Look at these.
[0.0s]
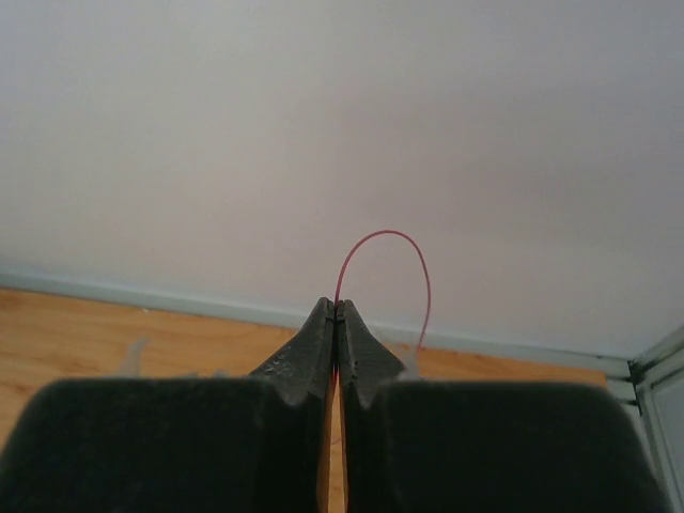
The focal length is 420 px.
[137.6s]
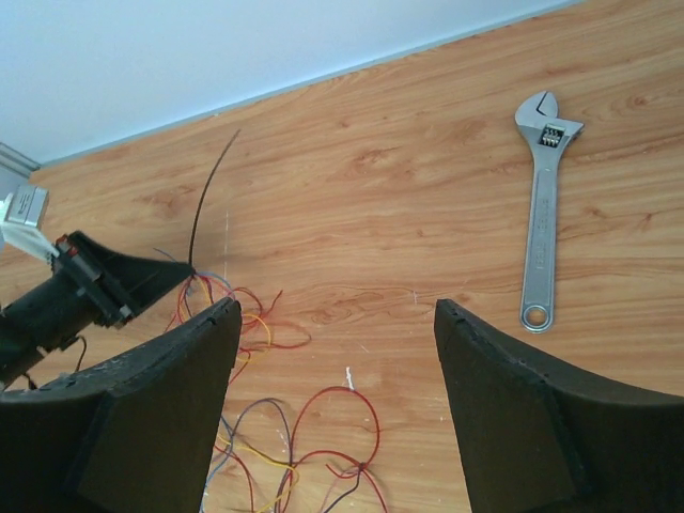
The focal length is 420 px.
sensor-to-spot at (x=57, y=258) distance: 15 in
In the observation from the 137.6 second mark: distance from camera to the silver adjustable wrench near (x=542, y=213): 15 in
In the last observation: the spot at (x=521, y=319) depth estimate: 14 in
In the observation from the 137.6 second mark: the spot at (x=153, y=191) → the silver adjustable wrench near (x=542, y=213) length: 22 in
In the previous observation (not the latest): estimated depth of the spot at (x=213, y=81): 12 in
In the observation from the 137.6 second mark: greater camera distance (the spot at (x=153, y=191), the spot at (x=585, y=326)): the spot at (x=153, y=191)
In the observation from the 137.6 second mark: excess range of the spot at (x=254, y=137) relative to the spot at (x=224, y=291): 3 in
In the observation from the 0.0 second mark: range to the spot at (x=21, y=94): 14 in
